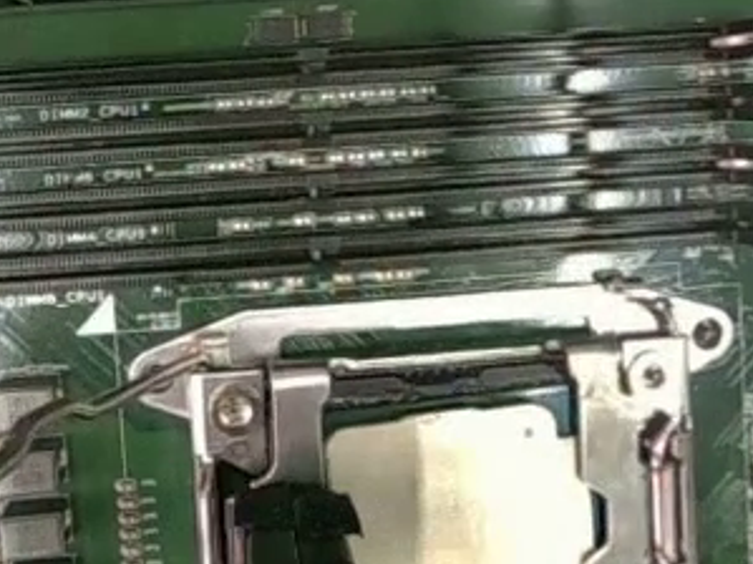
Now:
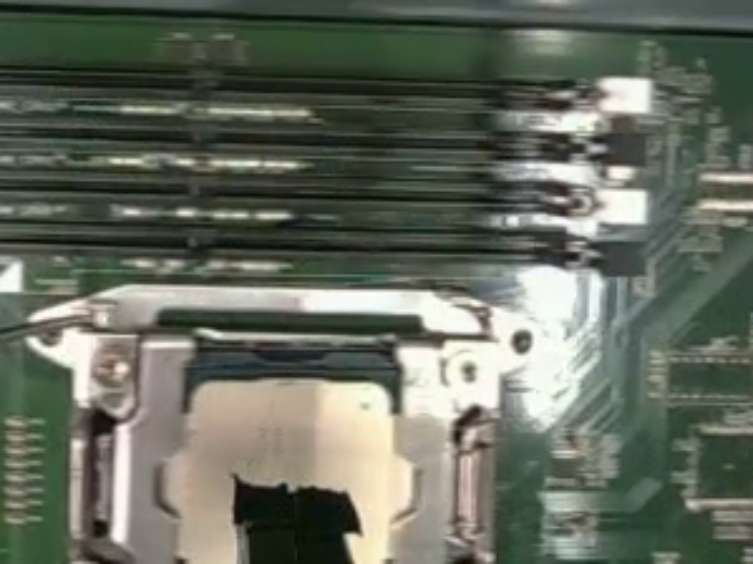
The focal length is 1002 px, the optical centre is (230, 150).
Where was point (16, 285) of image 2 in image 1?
[111, 325]
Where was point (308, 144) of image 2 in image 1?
[439, 126]
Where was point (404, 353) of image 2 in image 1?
[574, 361]
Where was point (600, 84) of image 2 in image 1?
out of view
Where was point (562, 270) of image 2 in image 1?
out of view
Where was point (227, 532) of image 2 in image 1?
out of view
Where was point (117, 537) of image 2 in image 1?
out of view
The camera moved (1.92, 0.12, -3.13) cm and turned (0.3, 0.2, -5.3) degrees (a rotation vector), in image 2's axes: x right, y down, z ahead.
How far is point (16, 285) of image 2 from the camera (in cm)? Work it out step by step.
Same point in image 1: (111, 325)
Lens distortion: small
With the camera's turn undone = (111, 325) rotated by (-0.3, -0.2, 5.3) degrees = (91, 319)
Parallax in x = 91 - 16 = 75 px
Pixels from centre = 91 - 230 = -139 px
Depth = (focal length * move right - pixels from centre * move ahead) / parallax = (1002 * 1.92 - (-139) * (-3.13)) / 75 = (1923.84 - 435.07) / 75 = 1488.77 / 75 = 19.9 cm
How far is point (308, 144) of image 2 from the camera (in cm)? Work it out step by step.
Same point in image 1: (439, 126)
Lens distortion: small
With the camera's turn undone = (439, 126) rotated by (-0.3, -0.2, 5.3) degrees = (436, 150)
Parallax in x = 436 - 308 = 128 px
Pixels from centre = 436 - 230 = 206 px
Depth = (focal length * move right - pixels from centre * move ahead) / parallax = (1002 * 1.92 - 206 * (-3.13)) / 128 = (1923.84 - (-644.78)) / 128 = 2568.62 / 128 = 20.1 cm
